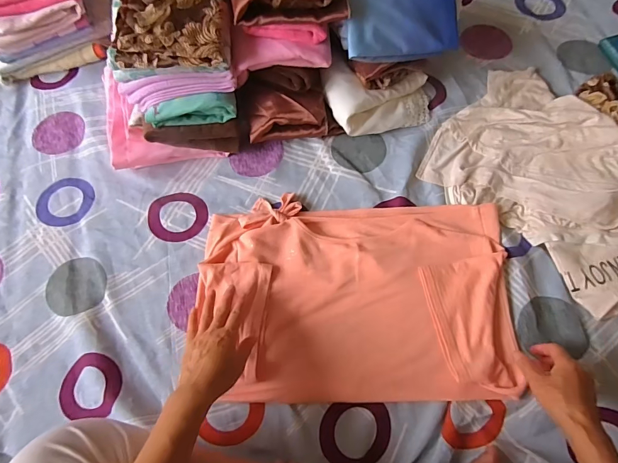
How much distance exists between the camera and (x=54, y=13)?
0.633 m

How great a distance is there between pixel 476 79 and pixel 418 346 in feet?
1.617

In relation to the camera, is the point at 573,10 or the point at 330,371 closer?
the point at 330,371

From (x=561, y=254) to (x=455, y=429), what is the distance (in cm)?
29.6

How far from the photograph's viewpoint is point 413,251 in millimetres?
562

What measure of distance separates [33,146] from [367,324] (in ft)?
2.140

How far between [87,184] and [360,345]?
0.521m

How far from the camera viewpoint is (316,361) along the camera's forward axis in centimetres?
51.2

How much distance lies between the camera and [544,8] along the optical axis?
0.746m

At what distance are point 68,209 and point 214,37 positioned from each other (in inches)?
14.56

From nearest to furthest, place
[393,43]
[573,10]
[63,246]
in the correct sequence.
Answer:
[393,43] → [63,246] → [573,10]

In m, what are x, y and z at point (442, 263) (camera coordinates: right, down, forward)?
(0.198, 0.047, 0.557)

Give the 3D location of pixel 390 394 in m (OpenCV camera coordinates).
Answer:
(0.108, 0.216, 0.497)

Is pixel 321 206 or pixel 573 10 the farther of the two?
pixel 573 10

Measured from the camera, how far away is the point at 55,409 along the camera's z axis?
50.1 cm

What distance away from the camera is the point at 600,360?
1.617ft

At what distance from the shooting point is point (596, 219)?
0.550m

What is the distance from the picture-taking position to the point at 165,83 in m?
0.545

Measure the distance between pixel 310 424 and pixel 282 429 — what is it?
0.125ft

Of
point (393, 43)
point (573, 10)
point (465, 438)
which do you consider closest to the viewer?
point (465, 438)

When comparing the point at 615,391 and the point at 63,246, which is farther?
the point at 63,246

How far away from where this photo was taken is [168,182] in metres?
0.626

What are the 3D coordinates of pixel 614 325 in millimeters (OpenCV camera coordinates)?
(424, 131, 521)
